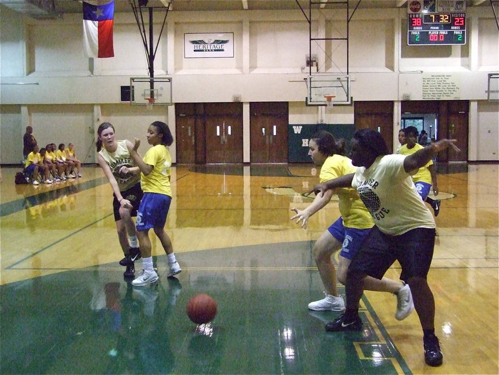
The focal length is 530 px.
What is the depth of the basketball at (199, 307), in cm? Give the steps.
Opposite edges: (201, 293), (201, 324)
Real span ~ 25.1 cm
Span in the image = 324 - 293 = 31 px
Distance from the camera = focal length * real span / span in the image = 530 * 25.1 / 31 = 429.1 cm
